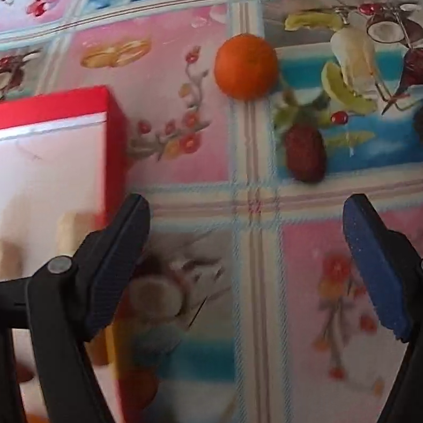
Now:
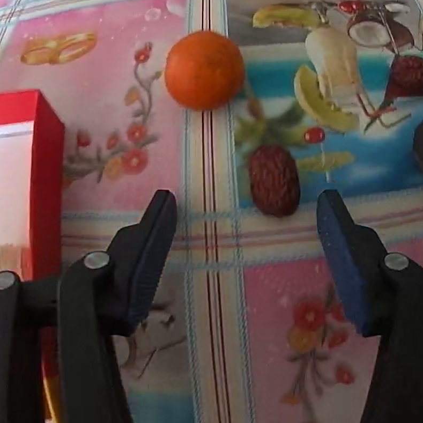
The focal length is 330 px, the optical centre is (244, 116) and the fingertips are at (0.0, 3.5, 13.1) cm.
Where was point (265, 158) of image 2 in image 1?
[298, 138]
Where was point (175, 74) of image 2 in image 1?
[221, 72]
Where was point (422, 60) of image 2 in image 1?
out of view
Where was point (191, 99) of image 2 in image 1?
[235, 92]
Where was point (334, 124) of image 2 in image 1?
[356, 108]
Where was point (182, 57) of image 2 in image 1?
[225, 57]
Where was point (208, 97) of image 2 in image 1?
[250, 89]
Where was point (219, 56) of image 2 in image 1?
[257, 56]
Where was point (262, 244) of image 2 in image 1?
[297, 207]
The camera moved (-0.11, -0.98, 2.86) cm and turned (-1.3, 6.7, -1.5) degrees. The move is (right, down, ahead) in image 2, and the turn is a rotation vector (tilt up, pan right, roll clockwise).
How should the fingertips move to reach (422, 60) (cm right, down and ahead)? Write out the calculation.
Match in image 1: out of view, so can't triangulate
Estimated depth ≈ 14.4 cm
Right of the camera ≈ 8.7 cm
Down from the camera ≈ -2.7 cm
Offset = (right, down, depth) - fingertips = (8.7, -2.7, 14.4) - (0.0, 3.5, 13.1) = (8.7, -6.2, 1.3) cm
Is that point where the fingertips would close? no
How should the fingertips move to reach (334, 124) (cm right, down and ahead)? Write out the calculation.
Match in image 1: (356, 108)
Lens distortion: small
With the camera's turn undone = (356, 108) rotated by (1.3, -6.7, 1.5) degrees = (315, 103)
Disparity in y = 103 - 124 = -21 px
Pixels from centre = 103 - 116 = -13 px
Depth = (focal length · move down - pixels from centre · move ahead) / disparity = (330 · (-0.98) - (-13) · 2.86) / (-21) = (-323.4 - (-37.18)) / (-21) = -286.22 / (-21) = 13.6 cm
Right of the camera = (x - centre x) · depth / focal length = (334 - 244) · 13.6 / 330 = 3.7 cm
Down from the camera = (y - centre y) · depth / focal length = (124 - 116) · 13.6 / 330 = 0.3 cm
Offset = (right, down, depth) - fingertips = (3.7, 0.3, 13.6) - (0.0, 3.5, 13.1) = (3.7, -3.2, 0.5) cm
Is that point where the fingertips would close? no
